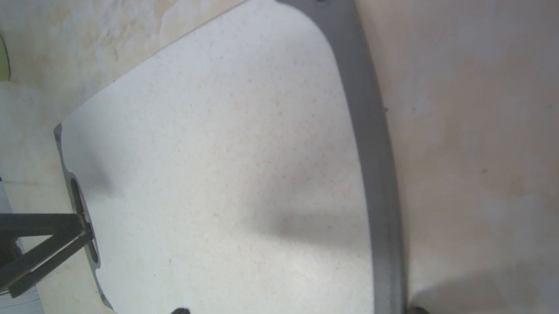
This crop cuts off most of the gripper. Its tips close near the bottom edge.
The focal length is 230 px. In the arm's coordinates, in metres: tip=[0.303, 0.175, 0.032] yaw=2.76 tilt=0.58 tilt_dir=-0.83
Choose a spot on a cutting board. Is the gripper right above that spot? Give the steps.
Cutting board: at (223, 150)
Where the gripper would land: (318, 280)
Gap right in the picture ≈ -0.059 m
Gap up in the picture ≈ 0.055 m
Picture right, in the arm's axes = (cos(yaw), sin(yaw)) = (cos(2.76), sin(2.76)) = (-0.928, 0.372)
Picture up, in the arm's axes = (-sin(yaw), cos(yaw)) = (-0.372, -0.928)
Move = gap right · picture right + gap up · picture up = -0.059 · (-0.928, 0.372) + 0.055 · (-0.372, -0.928) = (0.034, -0.073) m
New position = tip + move = (0.303, 0.175) + (0.034, -0.073) = (0.337, 0.102) m
Distance to move = √(0.034² + (-0.073)²) = 0.081 m
Lined up (within 0.02 m)? 0.081 ≥ 0.02, so no
